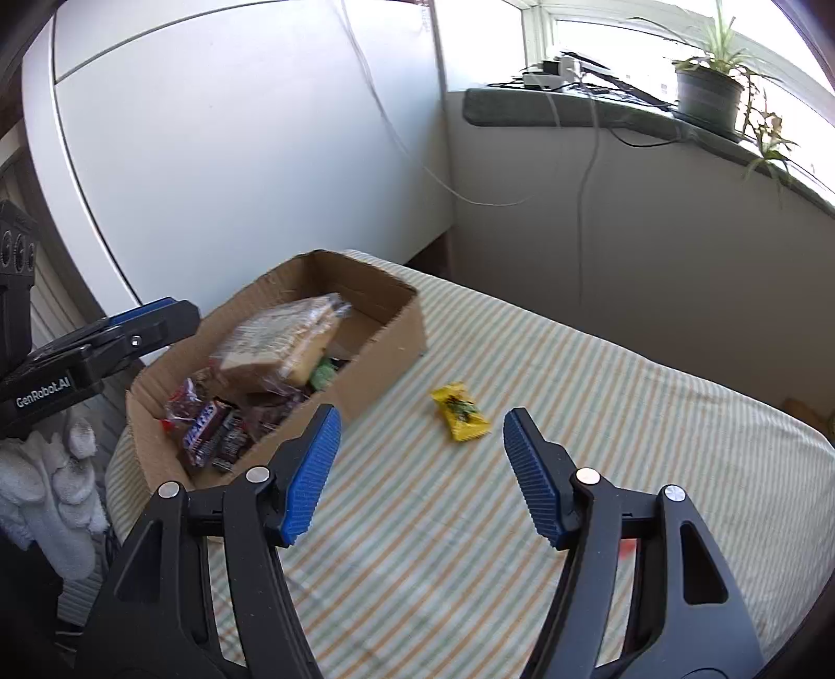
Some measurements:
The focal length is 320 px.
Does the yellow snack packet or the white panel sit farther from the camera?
the white panel
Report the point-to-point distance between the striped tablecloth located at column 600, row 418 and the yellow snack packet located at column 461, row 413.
approximately 4.4 inches
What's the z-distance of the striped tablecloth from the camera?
approximately 8.5 inches
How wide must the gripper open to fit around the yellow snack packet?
approximately 1.0 inches
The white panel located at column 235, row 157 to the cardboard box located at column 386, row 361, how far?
approximately 11.9 inches
